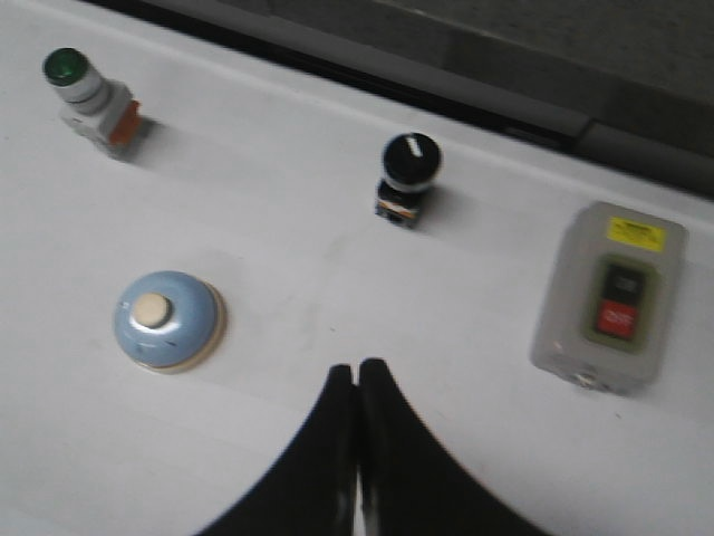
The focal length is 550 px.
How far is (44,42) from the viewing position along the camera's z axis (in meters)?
0.415

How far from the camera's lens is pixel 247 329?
0.353 m

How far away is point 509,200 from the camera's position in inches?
15.13

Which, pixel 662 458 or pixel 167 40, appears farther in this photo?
pixel 167 40

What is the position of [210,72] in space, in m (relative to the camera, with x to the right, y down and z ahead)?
(-0.107, -0.137, 0.413)

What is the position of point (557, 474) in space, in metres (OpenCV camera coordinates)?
(0.121, 0.130, 0.329)

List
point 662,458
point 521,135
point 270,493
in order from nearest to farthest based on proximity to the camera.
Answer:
point 270,493 < point 662,458 < point 521,135

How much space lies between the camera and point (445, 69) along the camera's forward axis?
1.149 ft

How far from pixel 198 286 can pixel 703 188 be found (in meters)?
0.346

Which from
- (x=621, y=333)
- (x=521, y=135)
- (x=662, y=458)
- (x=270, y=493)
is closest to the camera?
(x=270, y=493)

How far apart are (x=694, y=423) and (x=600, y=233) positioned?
5.25 inches

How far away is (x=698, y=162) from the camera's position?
13.98 inches

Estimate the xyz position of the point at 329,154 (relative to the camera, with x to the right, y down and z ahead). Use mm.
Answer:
(-17, -72, 393)

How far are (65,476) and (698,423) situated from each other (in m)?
0.380

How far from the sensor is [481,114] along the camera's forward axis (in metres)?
0.402

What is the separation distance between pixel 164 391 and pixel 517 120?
0.988 ft

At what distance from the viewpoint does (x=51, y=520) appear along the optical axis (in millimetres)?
315

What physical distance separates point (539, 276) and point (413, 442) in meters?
0.309

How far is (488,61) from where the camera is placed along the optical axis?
331mm

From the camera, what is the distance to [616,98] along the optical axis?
1.055ft

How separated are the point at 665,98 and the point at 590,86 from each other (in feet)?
0.130

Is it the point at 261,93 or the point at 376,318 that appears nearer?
the point at 376,318

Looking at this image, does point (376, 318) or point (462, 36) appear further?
point (376, 318)
